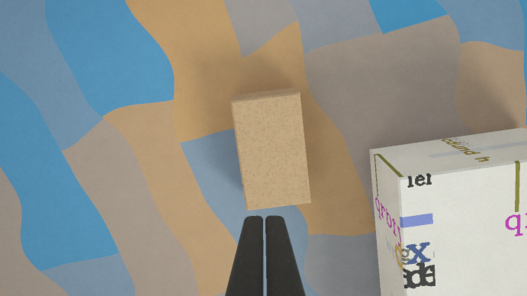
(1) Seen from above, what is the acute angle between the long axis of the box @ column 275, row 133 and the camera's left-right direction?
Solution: 83 deg.
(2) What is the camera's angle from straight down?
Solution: 17 deg.
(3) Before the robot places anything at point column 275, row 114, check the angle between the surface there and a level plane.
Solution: 0 deg.
